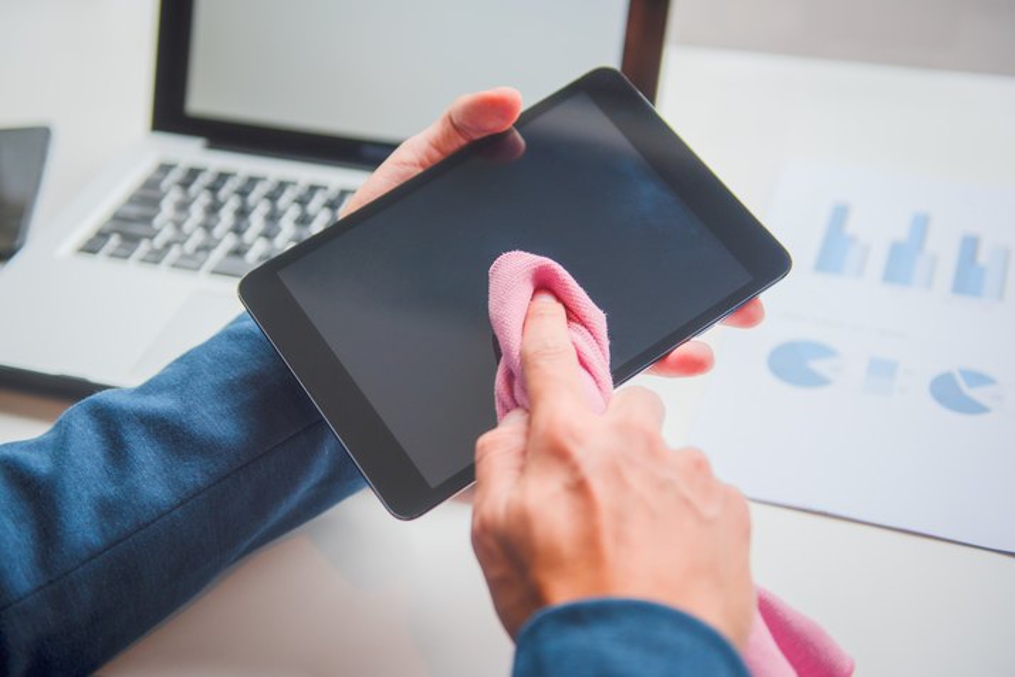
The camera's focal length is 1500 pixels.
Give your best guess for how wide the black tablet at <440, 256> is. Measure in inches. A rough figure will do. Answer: 4 inches.
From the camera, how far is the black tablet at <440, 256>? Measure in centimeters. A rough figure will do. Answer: 62 centimeters.
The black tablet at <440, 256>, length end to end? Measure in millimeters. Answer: 190 millimeters.
